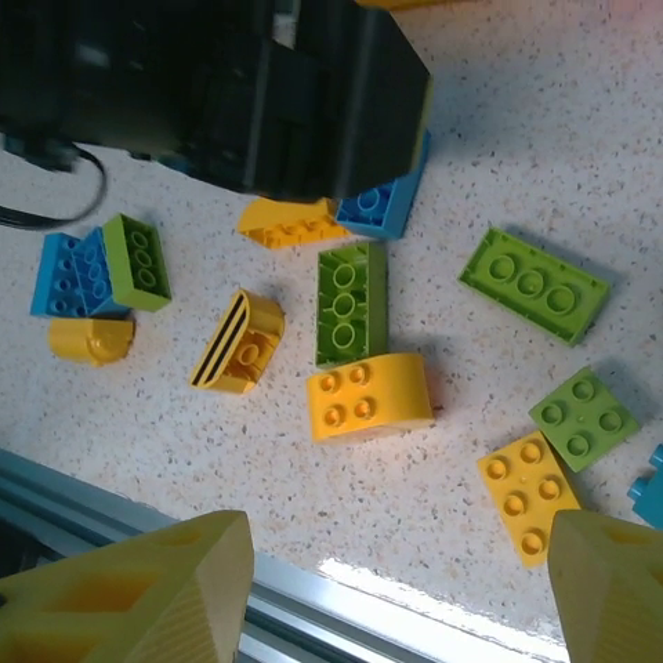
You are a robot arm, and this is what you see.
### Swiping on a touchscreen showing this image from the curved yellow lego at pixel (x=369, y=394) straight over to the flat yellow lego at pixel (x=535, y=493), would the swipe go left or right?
right

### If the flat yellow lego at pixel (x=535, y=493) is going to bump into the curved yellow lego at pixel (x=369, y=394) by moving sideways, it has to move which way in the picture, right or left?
left

